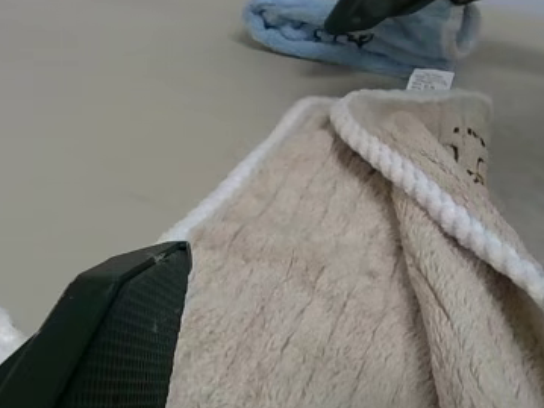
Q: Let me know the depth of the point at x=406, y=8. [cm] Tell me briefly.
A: Somewhere near 31.1 cm.
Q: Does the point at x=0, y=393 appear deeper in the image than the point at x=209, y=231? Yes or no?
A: no
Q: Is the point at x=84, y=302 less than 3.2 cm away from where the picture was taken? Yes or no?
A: no
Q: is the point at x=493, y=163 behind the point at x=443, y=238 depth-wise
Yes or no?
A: yes
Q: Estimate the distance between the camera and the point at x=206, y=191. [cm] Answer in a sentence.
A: I'd estimate 25.3 cm.
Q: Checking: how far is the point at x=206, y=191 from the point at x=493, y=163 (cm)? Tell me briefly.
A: About 14.8 cm.
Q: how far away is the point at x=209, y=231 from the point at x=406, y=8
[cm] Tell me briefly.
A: Best guess: 17.2 cm.
